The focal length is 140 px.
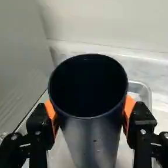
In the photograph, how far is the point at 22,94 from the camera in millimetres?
269

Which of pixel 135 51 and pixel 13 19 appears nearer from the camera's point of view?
pixel 13 19

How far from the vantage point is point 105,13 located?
0.28 metres

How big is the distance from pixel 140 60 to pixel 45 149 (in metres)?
0.25

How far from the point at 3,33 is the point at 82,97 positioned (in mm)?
150

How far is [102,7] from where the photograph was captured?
0.27 meters

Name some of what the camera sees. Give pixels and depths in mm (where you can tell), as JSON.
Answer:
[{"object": "metal tray", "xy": [141, 91], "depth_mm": 319}, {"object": "dark cup", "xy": [90, 130]}]

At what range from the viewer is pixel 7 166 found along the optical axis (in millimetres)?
108

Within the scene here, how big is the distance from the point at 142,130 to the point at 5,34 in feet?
0.72

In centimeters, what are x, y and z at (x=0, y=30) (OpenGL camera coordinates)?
(-12.0, 7.6, -19.8)

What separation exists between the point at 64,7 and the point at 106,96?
0.24m

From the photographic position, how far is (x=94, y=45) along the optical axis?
335 mm

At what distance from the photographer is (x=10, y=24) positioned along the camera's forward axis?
20.9 centimetres

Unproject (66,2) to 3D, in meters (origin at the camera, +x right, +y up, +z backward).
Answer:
(-0.038, 0.180, -0.293)

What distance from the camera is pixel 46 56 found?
1.019ft

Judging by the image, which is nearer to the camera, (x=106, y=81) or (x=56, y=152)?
(x=106, y=81)

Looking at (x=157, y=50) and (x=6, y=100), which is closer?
(x=6, y=100)

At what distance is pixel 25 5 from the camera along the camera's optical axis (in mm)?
225
